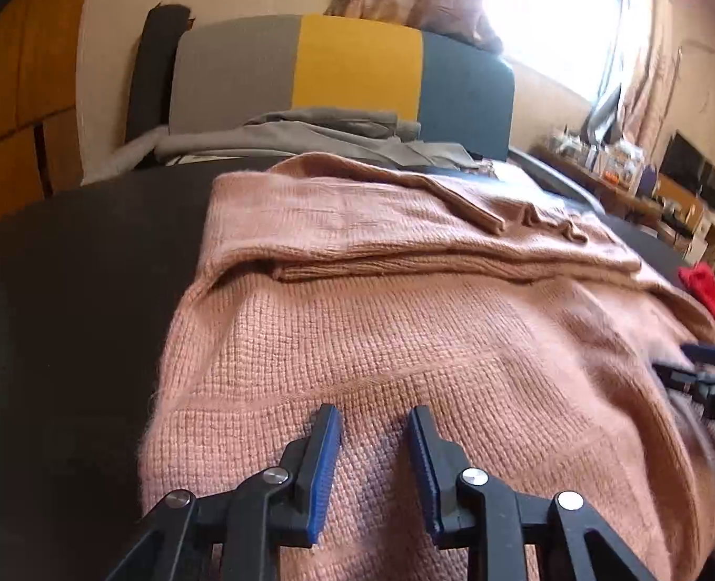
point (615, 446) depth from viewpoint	9.9 centimetres
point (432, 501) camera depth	6.8 centimetres
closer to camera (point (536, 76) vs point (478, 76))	point (478, 76)
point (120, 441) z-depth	10.2 centimetres
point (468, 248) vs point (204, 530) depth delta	13.8 centimetres
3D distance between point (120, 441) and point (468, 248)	21.7 centimetres
